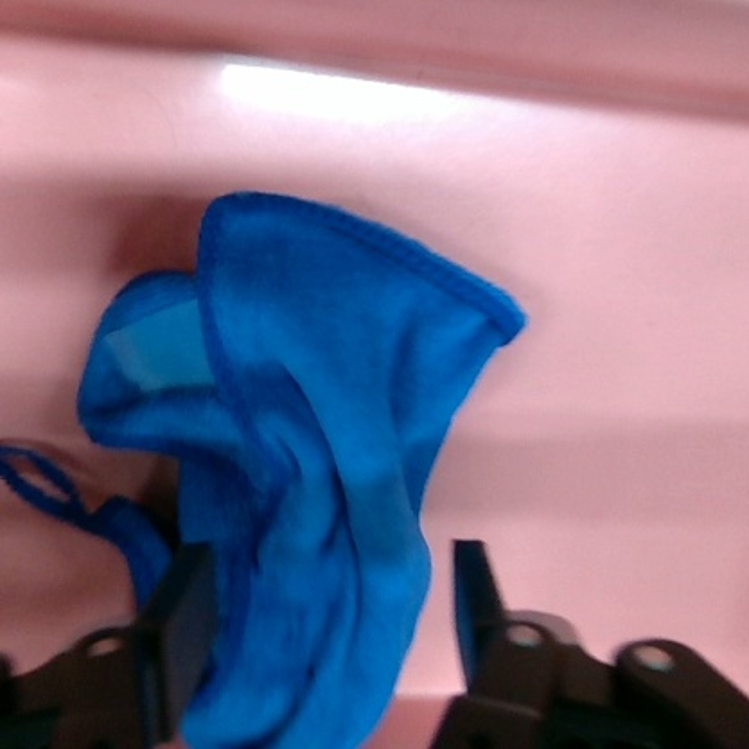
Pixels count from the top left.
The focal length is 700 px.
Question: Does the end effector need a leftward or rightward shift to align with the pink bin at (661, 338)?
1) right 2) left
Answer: 1

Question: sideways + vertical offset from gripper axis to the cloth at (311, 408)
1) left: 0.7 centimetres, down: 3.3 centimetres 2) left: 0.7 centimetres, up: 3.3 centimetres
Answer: 2

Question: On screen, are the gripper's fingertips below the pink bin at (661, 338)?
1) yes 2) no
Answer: 1

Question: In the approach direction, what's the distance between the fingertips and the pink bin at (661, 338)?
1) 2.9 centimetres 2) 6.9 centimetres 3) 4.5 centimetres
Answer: 2

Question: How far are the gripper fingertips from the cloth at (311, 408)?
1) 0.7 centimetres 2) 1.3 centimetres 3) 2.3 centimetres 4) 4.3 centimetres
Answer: 4

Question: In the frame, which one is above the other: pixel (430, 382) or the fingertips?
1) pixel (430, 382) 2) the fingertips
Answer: 1

